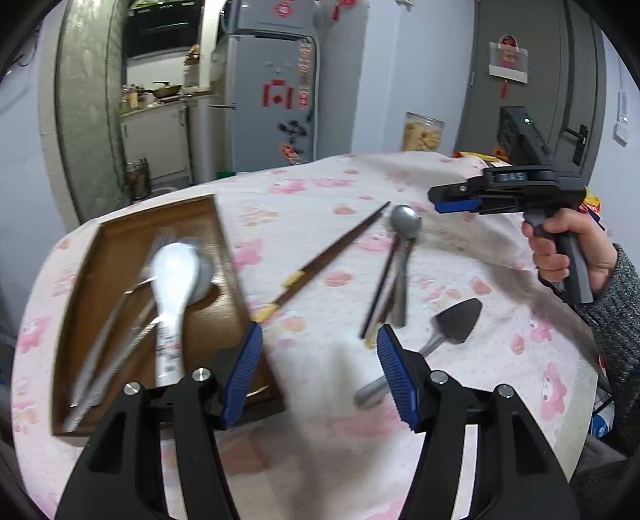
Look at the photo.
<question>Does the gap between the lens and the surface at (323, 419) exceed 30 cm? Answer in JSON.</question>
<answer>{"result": false}</answer>
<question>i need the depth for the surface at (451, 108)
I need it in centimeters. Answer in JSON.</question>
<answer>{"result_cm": 106.4}</answer>
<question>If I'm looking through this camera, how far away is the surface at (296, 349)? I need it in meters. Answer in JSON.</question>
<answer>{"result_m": 0.174}</answer>
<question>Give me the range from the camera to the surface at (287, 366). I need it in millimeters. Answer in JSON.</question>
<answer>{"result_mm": 162}</answer>
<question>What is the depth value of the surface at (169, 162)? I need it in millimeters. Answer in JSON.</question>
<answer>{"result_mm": 1771}</answer>
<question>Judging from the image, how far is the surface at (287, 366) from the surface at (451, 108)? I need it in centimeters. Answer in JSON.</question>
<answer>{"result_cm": 155.5}</answer>
